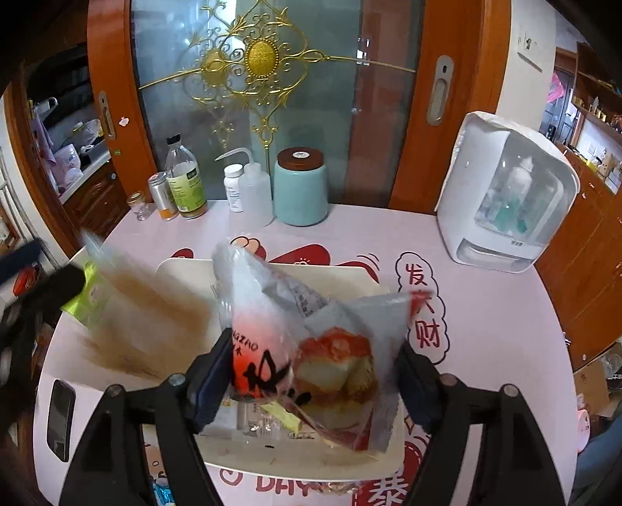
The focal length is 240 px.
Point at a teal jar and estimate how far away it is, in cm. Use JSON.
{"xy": [301, 187], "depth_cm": 40.0}
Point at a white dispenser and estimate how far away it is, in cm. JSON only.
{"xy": [505, 194], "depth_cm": 29.6}
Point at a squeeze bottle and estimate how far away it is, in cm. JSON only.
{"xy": [254, 194], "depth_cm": 41.7}
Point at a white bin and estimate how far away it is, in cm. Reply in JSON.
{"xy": [311, 463], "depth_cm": 19.8}
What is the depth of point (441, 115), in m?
0.35
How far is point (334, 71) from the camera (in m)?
0.33
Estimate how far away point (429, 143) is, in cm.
40.7
